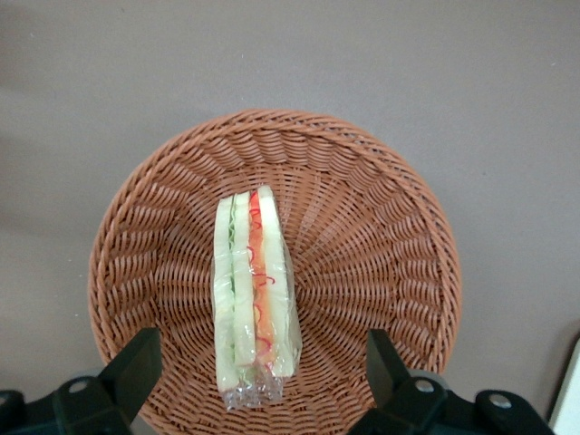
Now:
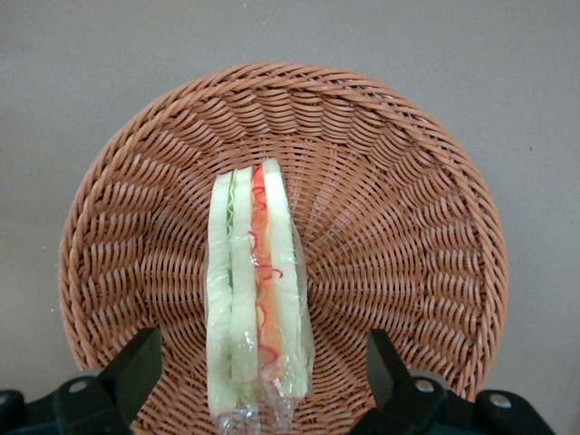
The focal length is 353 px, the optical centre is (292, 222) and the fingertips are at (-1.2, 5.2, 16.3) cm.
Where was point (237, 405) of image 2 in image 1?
[240, 383]
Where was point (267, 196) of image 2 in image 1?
[262, 217]
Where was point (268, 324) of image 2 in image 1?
[263, 320]
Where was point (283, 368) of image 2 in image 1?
[274, 353]
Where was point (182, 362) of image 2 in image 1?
[190, 359]
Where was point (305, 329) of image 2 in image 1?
[293, 325]
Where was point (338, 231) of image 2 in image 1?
[322, 245]
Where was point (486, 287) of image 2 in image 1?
[443, 291]
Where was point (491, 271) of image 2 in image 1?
[447, 277]
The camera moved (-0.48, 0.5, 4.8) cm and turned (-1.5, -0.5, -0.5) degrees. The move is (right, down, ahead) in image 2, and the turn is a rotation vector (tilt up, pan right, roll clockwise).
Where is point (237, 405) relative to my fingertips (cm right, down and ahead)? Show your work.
Same point in image 1: (240, 383)
Lens distortion: small
Corrected for the turn = (240, 383) rotated by (1.5, 0.5, 0.5) degrees = (242, 371)
Disparity in y = 371 − 405 = -34 px
Pixels from centre = 371 − 222 = 149 px
Depth = (focal length × move down − pixels from centre × move ahead) / disparity = (353 × 0.5 − 149 × 4.8) / (-34) = (176.5 − 715.2) / (-34) = -538.7 / (-34) = 15.8 cm
Right of the camera = (x − centre x) × depth / focal length = (237 − 292) × 15.8 / 353 = -2.5 cm
Down from the camera = (y − centre y) × depth / focal length = (405 − 222) × 15.8 / 353 = 8.2 cm
Offset = (right, down, depth) − fingertips = (-2.5, 8.2, 15.8) − (-1.2, 5.2, 16.3) = (-1.3, 3.0, -0.5) cm
Between the fingers? no
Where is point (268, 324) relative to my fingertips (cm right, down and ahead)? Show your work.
Same point in image 1: (263, 320)
Lens distortion: small
Corrected for the turn = (263, 320) rotated by (1.5, 0.5, 0.5) degrees = (265, 310)
Disparity in y = 310 − 324 = -14 px
Pixels from centre = 310 − 222 = 88 px
Depth = (focal length × move down − pixels from centre × move ahead) / disparity = (353 × 0.5 − 88 × 4.8) / (-14) = (176.5 − 422.4) / (-14) = -245.9 / (-14) = 17.6 cm
Right of the camera = (x − centre x) × depth / focal length = (268 − 292) × 17.6 / 353 = -1.2 cm
Down from the camera = (y − centre y) × depth / focal length = (324 − 222) × 17.6 / 353 = 5.1 cm
Offset = (right, down, depth) − fingertips = (-1.2, 5.1, 17.6) − (-1.2, 5.2, 16.3) = (0.0, -0.1, 1.3) cm
Between the fingers? maybe
